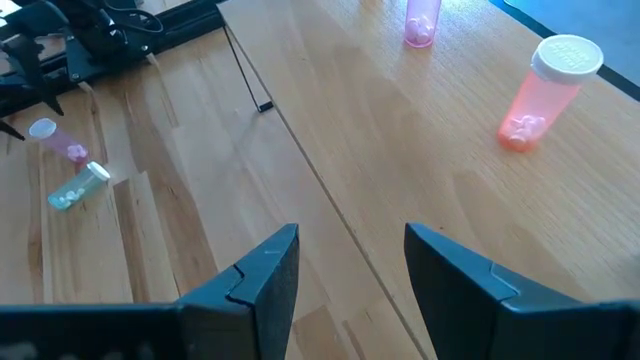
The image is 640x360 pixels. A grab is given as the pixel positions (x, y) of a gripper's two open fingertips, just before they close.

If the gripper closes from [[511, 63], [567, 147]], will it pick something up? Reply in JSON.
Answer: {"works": true}

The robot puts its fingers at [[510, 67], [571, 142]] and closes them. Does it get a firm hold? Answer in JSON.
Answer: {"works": true}

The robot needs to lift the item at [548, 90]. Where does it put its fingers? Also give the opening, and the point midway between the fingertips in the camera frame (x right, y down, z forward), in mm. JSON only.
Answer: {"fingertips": [[495, 83], [589, 121]], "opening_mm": 49, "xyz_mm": [113, -42, 170]}

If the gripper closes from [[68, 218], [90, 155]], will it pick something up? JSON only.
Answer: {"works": false, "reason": "slips"}

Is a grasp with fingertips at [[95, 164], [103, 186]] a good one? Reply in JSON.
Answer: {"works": true}

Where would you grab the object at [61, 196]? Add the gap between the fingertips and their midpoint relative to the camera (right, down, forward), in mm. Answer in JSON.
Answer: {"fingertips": [[45, 202], [116, 172]], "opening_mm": 88, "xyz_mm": [-303, 9, 395]}

